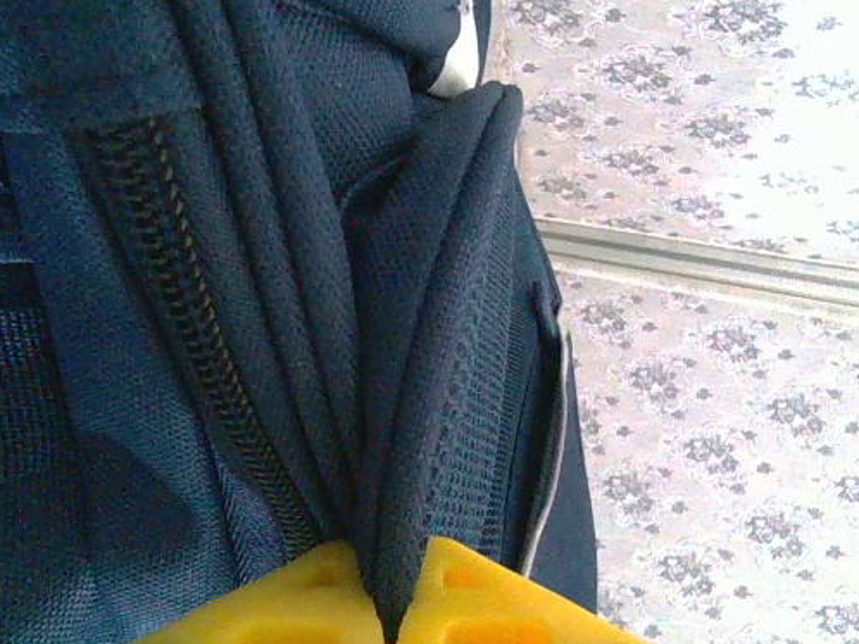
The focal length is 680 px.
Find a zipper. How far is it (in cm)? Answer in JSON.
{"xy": [135, 157], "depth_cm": 7.1}
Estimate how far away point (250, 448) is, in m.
0.086
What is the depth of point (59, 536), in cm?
10.0
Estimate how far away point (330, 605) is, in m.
0.073
